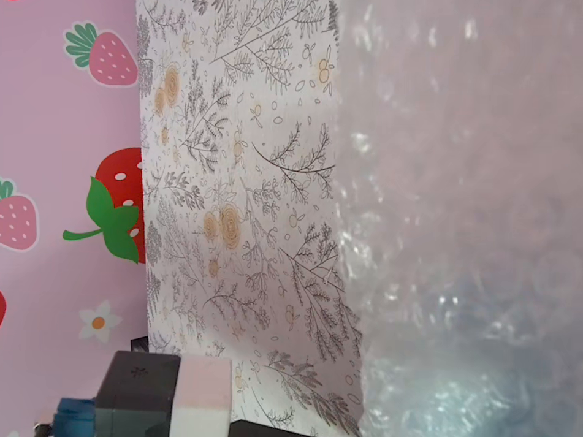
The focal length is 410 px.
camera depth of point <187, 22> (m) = 0.432
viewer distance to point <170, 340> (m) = 0.537
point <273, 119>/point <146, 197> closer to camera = point <273, 119>
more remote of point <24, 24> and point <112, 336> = point <112, 336>
